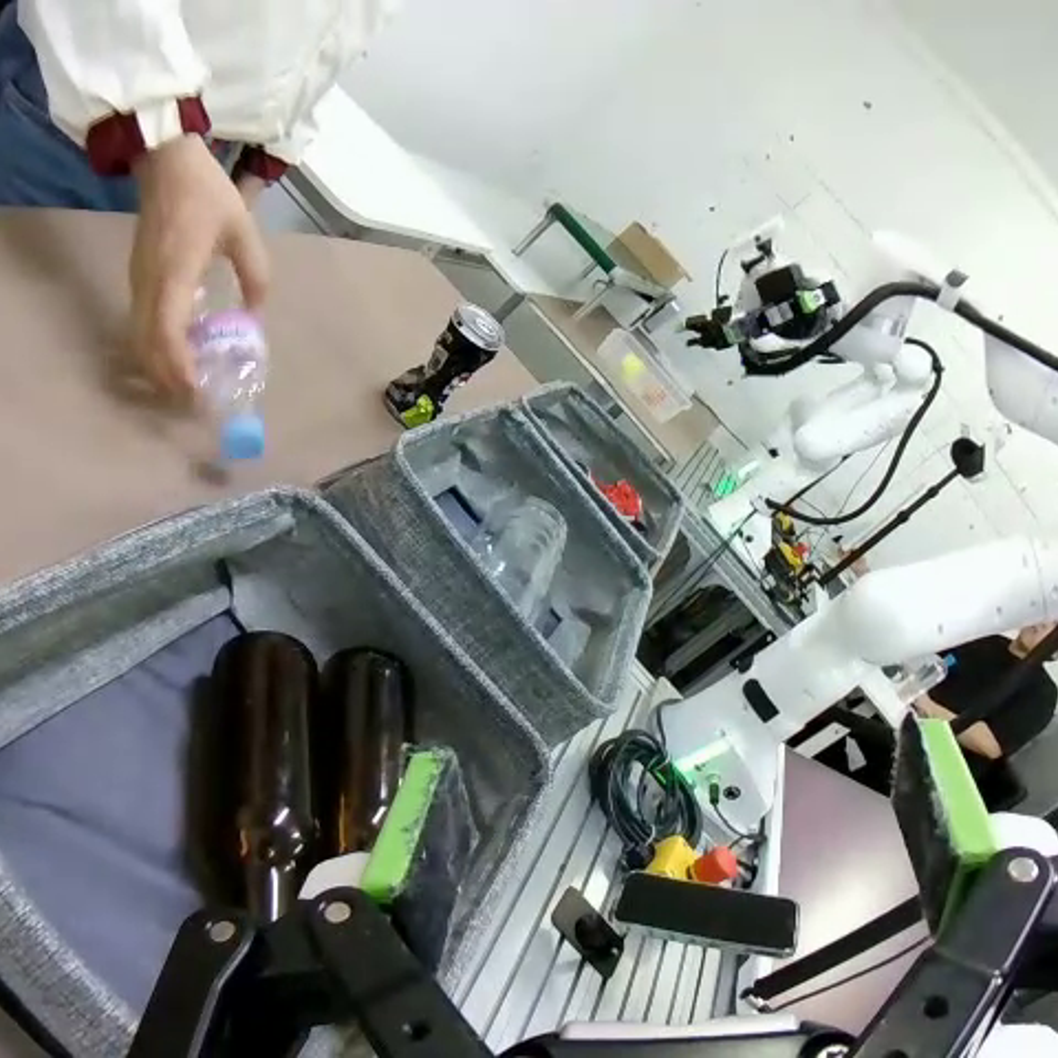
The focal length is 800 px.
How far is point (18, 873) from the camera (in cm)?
24.4
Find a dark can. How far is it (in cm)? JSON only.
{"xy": [470, 340], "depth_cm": 70.3}
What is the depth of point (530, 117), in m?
2.417
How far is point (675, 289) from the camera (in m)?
2.583
